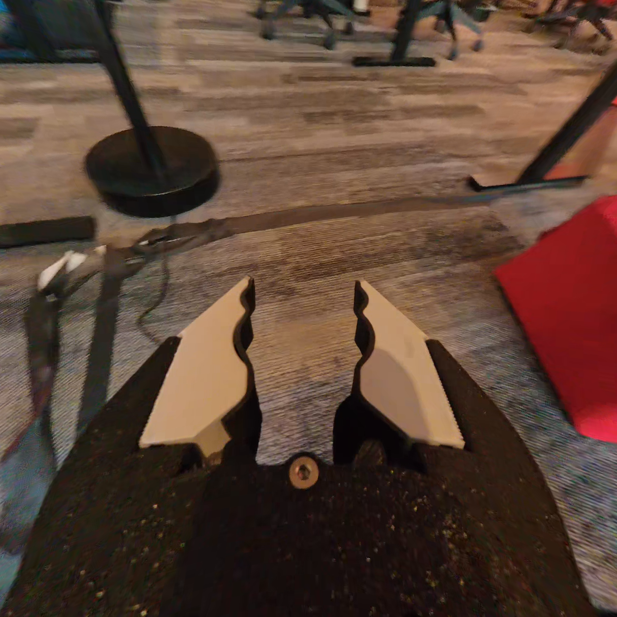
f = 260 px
Query: From the camera's point of view, which is nearer: the point at <325, 224> or the point at <418, 128>?
Result: point at <325, 224>
Query: How much distance separates the camera from the point at <88, 409> in cm? Digits only.
Result: 49.8
Query: Which one's further back, the point at <491, 446> or the point at <19, 94>?
Result: point at <19, 94>
Query: Checking: how far is the point at <214, 197> from my camera right now in cm? Digits only.
Result: 84.3
